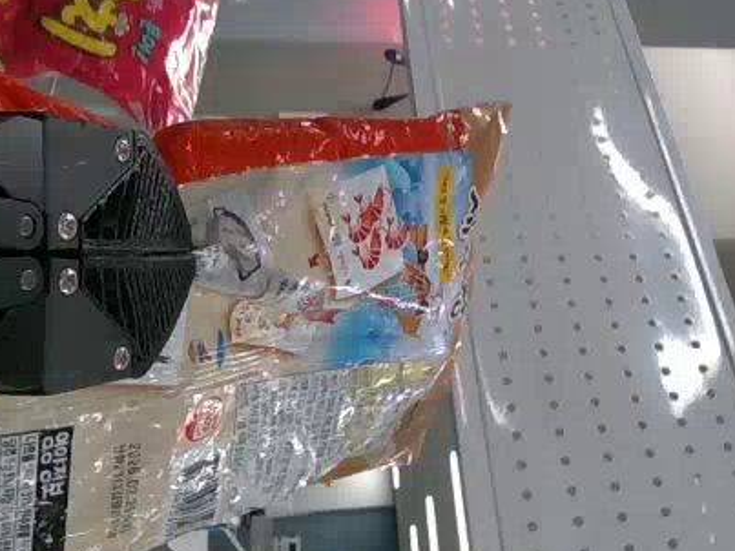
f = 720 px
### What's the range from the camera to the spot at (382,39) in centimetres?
196.7

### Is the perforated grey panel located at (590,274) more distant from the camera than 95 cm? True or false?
false

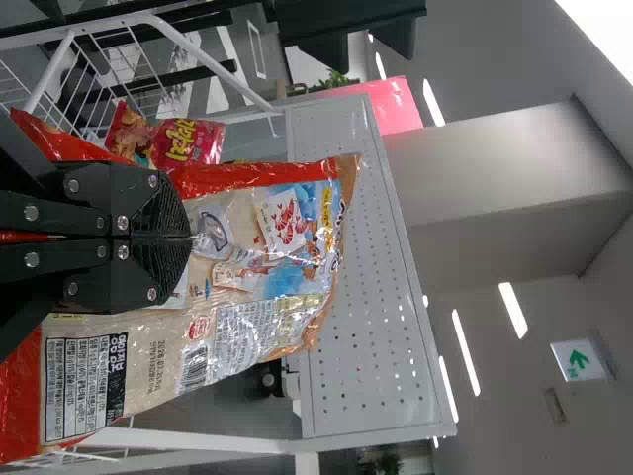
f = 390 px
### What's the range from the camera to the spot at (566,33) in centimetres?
211.8

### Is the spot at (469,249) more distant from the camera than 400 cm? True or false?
false

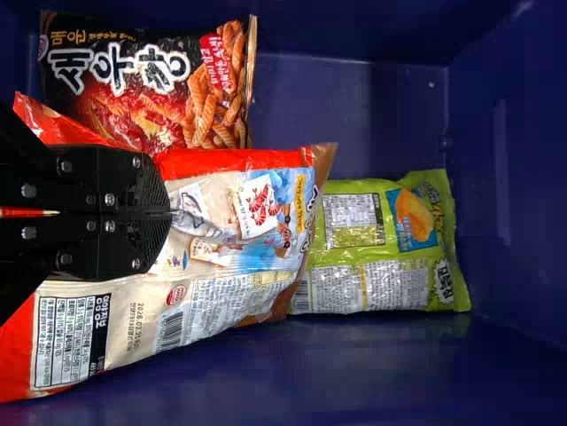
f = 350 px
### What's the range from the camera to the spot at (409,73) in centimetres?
31.9

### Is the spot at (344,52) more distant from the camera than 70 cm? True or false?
false

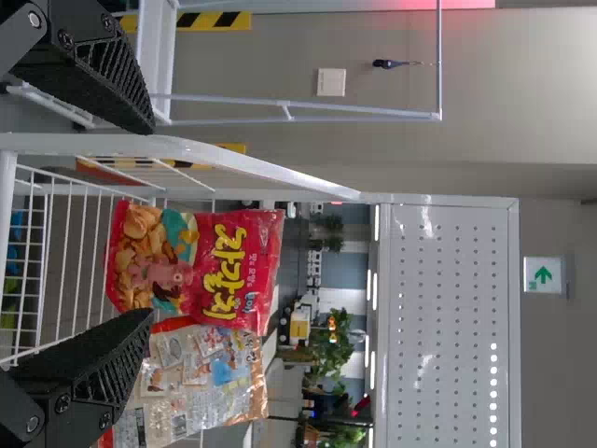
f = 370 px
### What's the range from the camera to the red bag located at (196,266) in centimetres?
44.4

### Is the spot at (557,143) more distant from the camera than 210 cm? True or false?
false

